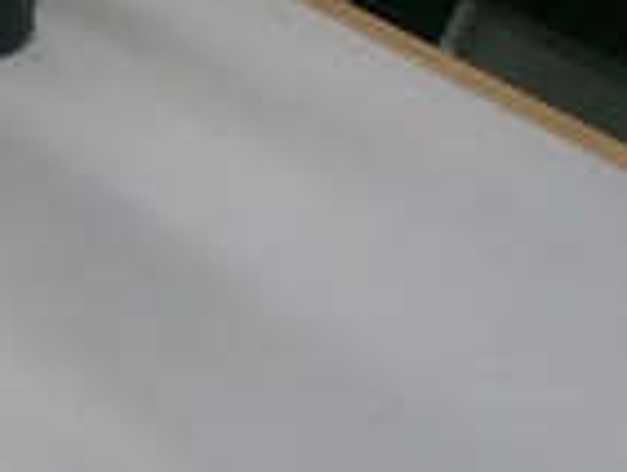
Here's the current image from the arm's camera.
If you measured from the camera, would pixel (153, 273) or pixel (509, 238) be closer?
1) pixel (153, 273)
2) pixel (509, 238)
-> 1
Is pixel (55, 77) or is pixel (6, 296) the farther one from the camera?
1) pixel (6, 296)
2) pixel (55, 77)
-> 2
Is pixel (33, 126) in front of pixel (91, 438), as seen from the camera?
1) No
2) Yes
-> 1
